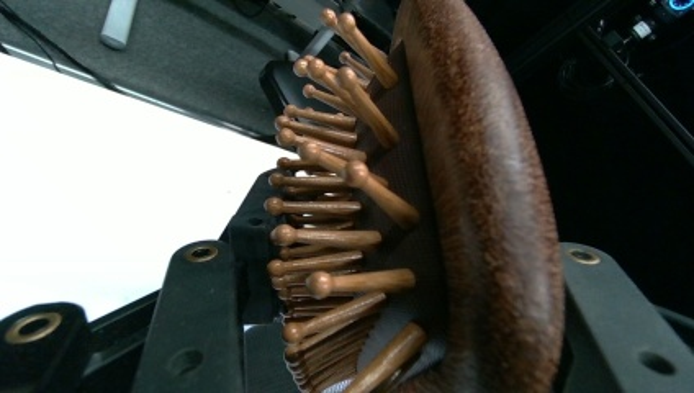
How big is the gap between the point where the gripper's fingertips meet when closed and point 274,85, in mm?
826

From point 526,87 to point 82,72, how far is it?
1.404 m

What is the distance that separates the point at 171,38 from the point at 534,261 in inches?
64.12

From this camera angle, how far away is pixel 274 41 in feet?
6.064

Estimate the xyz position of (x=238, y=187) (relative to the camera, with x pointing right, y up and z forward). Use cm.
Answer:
(-11.7, 1.0, 38.3)

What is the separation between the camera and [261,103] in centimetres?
152.8

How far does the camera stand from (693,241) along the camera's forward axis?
0.861 m

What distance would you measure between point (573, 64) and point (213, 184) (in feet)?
3.756

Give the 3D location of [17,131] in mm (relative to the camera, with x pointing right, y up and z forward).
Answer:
(-250, 49, 267)

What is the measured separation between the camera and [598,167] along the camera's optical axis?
3.345 ft

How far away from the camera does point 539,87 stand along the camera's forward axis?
114.3 cm

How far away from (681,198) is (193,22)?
5.857 feet

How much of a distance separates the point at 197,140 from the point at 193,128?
0.015 metres

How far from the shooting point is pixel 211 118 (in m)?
1.307

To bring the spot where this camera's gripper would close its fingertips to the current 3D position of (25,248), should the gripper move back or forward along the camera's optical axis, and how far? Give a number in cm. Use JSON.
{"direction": "forward", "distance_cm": 10.9}

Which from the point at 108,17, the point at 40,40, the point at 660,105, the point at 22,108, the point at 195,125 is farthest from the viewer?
the point at 108,17

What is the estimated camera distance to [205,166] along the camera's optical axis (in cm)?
37.0

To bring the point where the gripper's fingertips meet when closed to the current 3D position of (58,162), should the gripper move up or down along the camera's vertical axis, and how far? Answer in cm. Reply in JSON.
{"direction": "up", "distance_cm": 2.7}

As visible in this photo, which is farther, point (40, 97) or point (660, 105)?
point (660, 105)

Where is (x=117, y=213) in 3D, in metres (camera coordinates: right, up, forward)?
(-0.174, -0.013, 0.268)

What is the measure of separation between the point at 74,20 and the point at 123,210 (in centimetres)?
125.9

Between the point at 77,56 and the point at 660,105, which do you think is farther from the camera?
the point at 77,56

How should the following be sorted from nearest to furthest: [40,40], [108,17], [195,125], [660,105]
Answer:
[195,125] → [660,105] → [40,40] → [108,17]

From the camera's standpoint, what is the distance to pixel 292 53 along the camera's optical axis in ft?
6.091

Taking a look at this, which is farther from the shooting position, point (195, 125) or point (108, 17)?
point (108, 17)

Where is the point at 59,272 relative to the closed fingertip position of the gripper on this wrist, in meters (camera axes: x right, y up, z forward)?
(-0.194, -0.047, 0.114)

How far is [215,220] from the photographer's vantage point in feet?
1.055
